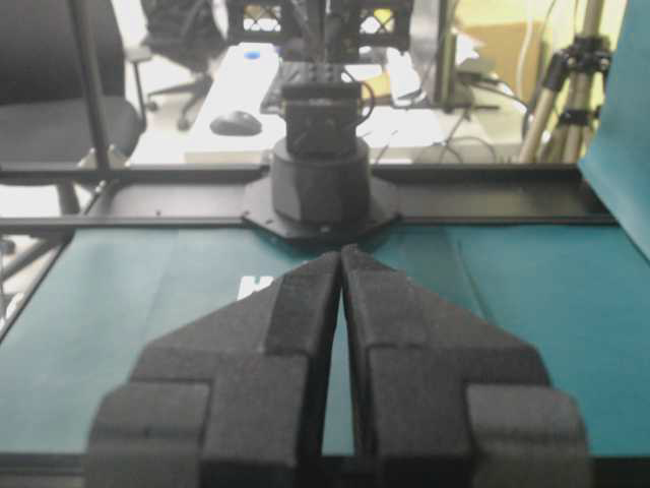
<question>Could you estimate how far the spot at pixel (51, 359) is from the camera?
1. 28.3 cm 2. 49.9 cm</question>
<answer>2</answer>
<question>Estimate the camera's range to the spot at pixel (205, 290).
1. 58.5 cm 2. 94.4 cm 3. 36.2 cm</question>
<answer>1</answer>
<question>Is the spot at pixel (103, 198) farther from the camera than the spot at pixel (601, 345), or is it the other way around?
1. the spot at pixel (103, 198) 2. the spot at pixel (601, 345)</question>
<answer>1</answer>
